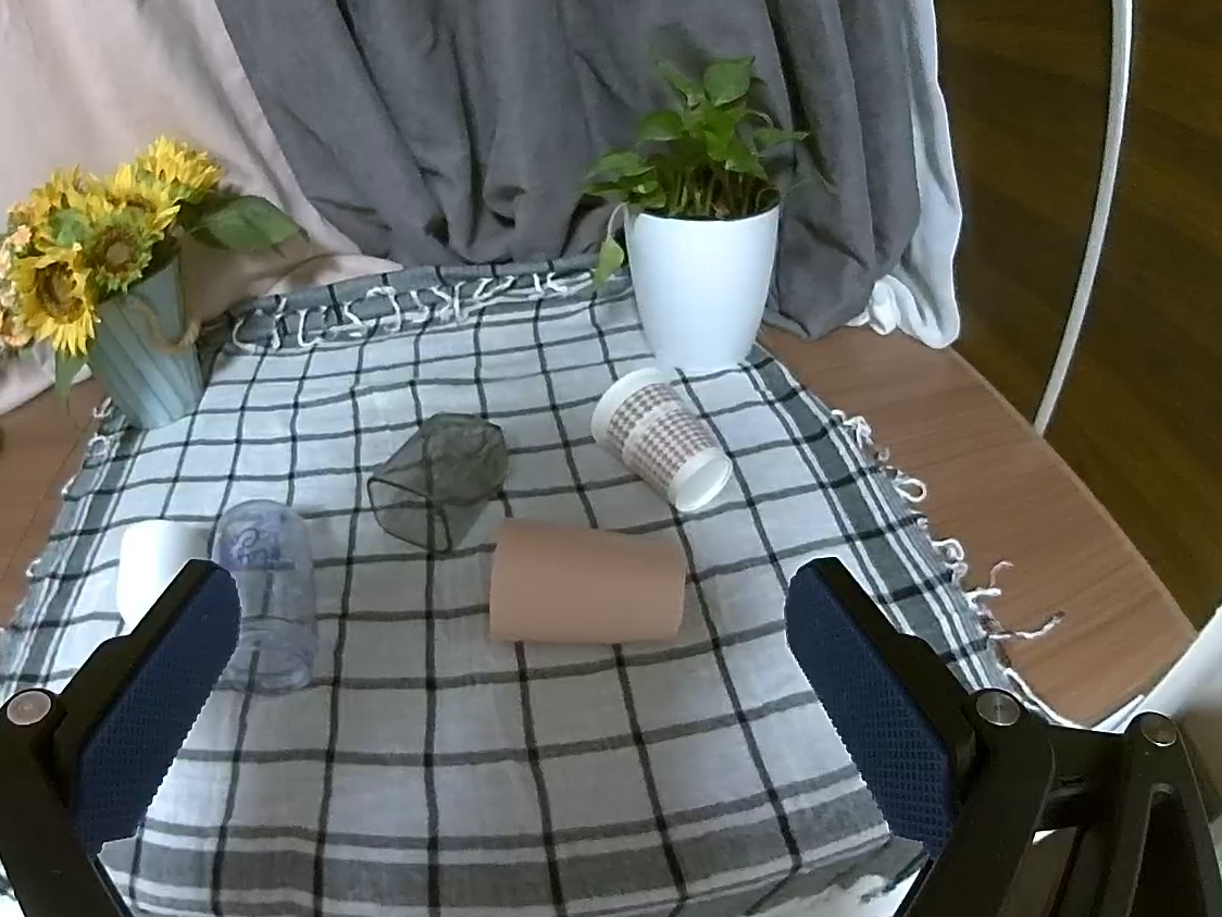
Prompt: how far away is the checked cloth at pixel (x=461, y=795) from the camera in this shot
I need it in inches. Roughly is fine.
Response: 12 in

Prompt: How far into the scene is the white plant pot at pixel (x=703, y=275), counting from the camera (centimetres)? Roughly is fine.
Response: 53 cm

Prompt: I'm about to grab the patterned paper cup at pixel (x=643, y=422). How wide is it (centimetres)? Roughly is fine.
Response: 6 cm

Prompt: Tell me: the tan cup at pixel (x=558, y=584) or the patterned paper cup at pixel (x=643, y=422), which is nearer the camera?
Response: the tan cup

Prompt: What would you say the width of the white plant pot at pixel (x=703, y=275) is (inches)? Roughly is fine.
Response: 5 in

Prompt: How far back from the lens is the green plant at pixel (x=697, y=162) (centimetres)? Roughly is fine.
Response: 53 cm

